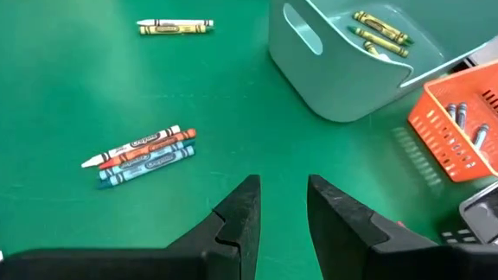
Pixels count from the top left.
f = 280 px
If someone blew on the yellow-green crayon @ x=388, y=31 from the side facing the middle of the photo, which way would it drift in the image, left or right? Right
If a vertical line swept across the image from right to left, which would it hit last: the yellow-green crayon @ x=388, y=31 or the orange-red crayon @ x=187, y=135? The orange-red crayon
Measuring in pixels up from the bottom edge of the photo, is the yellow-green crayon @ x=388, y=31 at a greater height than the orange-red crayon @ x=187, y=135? Yes
